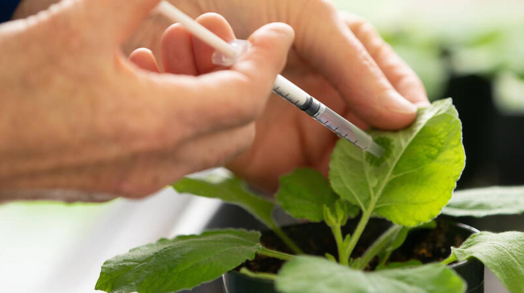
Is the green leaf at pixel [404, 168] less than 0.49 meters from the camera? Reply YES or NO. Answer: YES.
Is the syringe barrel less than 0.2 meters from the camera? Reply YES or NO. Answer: NO.
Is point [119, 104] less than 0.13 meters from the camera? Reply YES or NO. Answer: NO.
